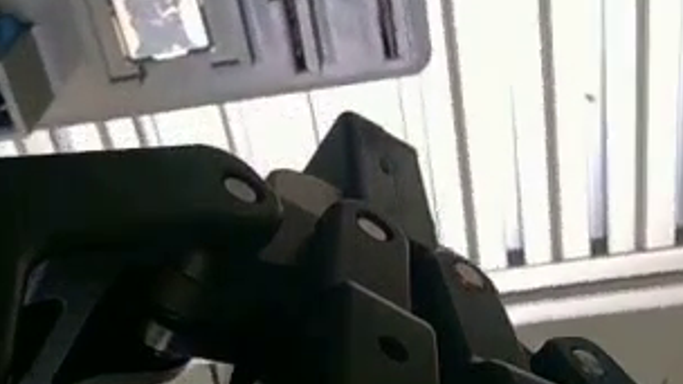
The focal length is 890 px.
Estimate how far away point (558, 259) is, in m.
0.43
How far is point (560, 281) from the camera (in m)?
0.43
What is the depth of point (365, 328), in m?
0.09
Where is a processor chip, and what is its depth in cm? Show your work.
Pixel: (153, 3)
Edges: (117, 25), (200, 4)
Size in pixels = sqrt((200 - 117)**2 + (25 - 4)**2) = 86 px
Physical size ~ 3.5 cm
Distance from the camera = focal length * physical size / size in pixels = 890 * 3.5 / 86 = 36.2 cm
